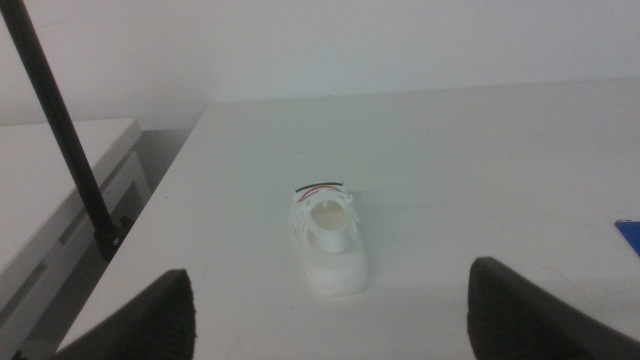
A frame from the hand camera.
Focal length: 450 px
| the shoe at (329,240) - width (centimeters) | 4 |
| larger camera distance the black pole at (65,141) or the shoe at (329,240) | black pole |
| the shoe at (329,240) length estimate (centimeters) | 9 |
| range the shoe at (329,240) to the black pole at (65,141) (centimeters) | 28 |
